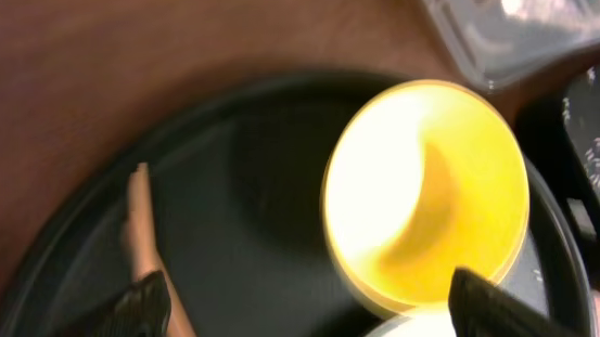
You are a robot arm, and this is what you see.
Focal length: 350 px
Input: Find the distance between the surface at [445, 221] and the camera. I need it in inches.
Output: Roughly 8.8 inches.
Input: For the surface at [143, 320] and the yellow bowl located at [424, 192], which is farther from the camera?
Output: That's the yellow bowl located at [424, 192].
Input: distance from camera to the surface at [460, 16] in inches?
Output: It's 9.2 inches away.
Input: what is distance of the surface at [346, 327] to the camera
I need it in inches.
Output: The camera is 8.7 inches from the surface at [346, 327].
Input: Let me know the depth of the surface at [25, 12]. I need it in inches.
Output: It's 7.5 inches away.
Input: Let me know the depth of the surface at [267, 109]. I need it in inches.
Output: Depth: 8.4 inches.
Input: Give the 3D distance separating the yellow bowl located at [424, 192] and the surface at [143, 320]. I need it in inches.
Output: They're about 7.5 inches apart.
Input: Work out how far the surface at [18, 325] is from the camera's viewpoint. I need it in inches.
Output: Its depth is about 6.8 inches.
